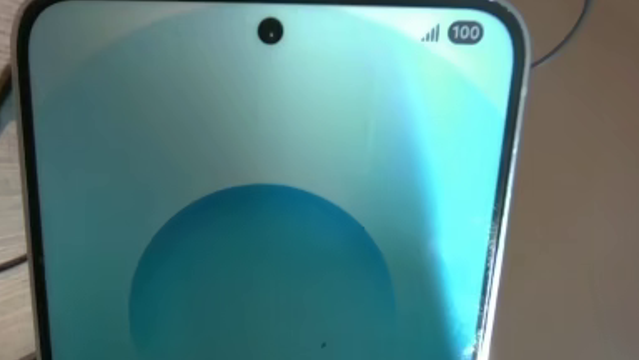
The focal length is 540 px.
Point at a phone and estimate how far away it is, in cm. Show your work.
Location: (270, 127)
Edge pixels: (30, 269), (496, 277)
Span in pixels = √((496 − 30)² + (277 − 269)²) = 466 px
Physical span ≈ 7.0 cm
Depth = focal length × physical span / span in pixels = 540 × 7.0 / 466 = 8.1 cm
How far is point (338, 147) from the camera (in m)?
0.07
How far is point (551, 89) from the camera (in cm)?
75.8
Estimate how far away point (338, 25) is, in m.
0.07
